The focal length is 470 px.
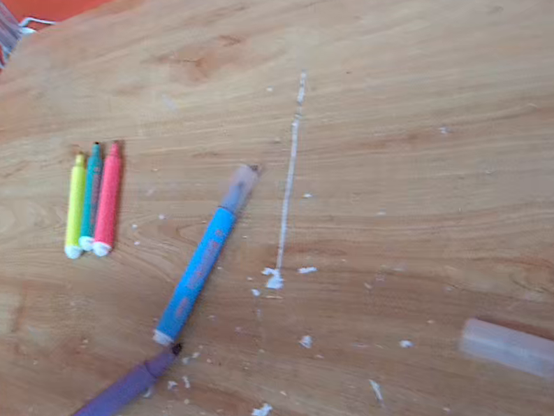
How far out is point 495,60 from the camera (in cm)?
33.6

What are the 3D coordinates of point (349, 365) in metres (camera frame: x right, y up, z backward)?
(0.035, -0.079, -0.264)

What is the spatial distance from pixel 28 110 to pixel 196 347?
44.5 centimetres

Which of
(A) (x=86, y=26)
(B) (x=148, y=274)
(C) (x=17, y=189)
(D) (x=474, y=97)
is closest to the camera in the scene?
(D) (x=474, y=97)

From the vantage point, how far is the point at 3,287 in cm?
40.9

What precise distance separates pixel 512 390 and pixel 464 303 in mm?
42

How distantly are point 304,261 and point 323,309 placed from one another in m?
0.03

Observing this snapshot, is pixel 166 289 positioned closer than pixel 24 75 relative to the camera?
Yes

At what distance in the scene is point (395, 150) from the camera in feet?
1.07

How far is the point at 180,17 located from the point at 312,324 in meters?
0.38

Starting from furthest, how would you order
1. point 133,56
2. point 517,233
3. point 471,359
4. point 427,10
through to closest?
point 133,56, point 427,10, point 517,233, point 471,359

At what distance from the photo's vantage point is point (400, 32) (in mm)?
380

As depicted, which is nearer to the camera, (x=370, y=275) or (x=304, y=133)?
(x=370, y=275)

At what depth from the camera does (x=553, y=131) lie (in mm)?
297

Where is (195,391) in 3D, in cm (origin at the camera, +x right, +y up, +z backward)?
(-5.1, -10.7, -28.3)

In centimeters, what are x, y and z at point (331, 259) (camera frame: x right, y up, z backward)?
(2.9, -3.0, -30.2)

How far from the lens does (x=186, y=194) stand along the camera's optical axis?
37.8cm

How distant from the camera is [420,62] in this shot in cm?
35.8

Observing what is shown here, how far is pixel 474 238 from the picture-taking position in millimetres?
279

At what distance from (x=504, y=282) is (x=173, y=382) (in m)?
0.19

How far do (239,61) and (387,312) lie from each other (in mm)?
260

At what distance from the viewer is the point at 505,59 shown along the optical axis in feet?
1.10

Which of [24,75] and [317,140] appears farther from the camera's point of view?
[24,75]
